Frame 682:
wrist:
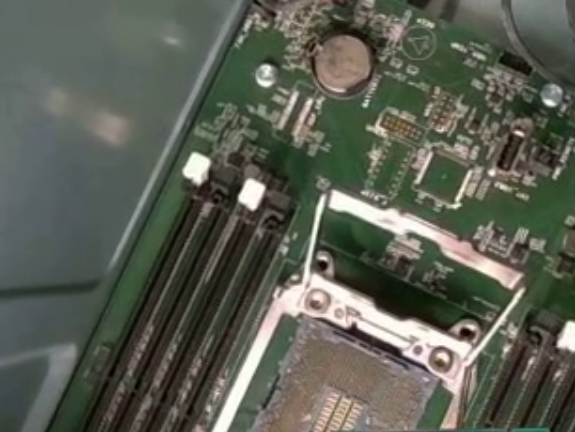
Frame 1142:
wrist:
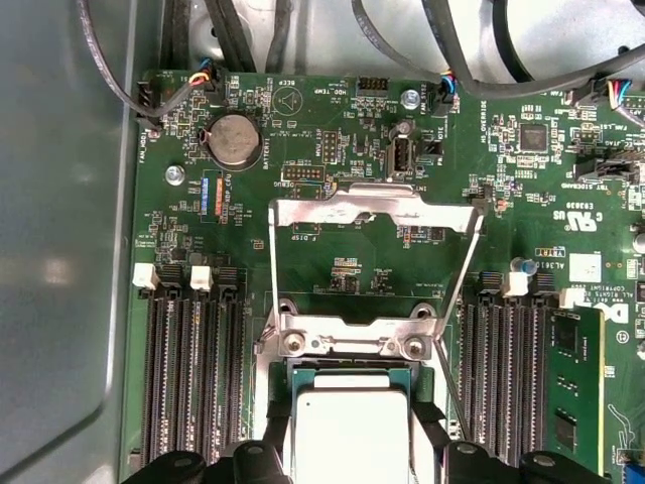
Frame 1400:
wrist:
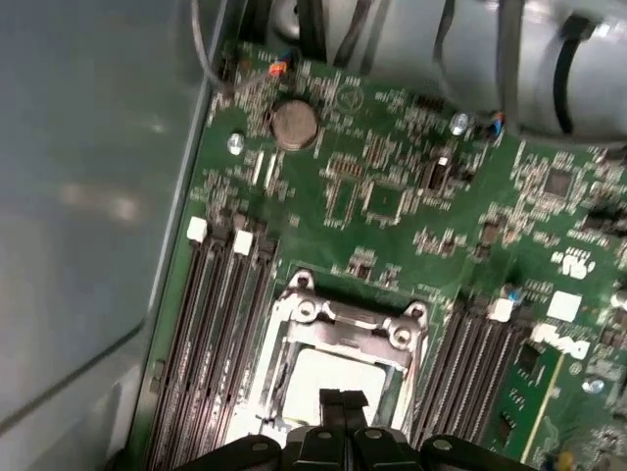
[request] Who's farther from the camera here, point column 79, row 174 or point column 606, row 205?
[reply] point column 606, row 205
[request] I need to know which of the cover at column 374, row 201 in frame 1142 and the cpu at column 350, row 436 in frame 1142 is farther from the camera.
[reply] cpu
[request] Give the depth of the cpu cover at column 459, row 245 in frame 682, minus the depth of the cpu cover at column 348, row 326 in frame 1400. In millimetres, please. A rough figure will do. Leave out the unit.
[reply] 74
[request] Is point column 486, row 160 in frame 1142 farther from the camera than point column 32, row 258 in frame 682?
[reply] nope
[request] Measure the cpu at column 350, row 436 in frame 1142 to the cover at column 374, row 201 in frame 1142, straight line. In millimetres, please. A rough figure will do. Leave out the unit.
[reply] 86
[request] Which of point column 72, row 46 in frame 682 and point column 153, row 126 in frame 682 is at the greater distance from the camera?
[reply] point column 153, row 126 in frame 682
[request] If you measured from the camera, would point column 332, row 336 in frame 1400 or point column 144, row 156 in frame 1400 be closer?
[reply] point column 144, row 156 in frame 1400
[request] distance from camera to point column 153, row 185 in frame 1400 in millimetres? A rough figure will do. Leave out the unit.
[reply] 149
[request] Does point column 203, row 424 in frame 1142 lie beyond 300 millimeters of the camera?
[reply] nope
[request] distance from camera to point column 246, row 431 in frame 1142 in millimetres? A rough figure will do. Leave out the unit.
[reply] 157
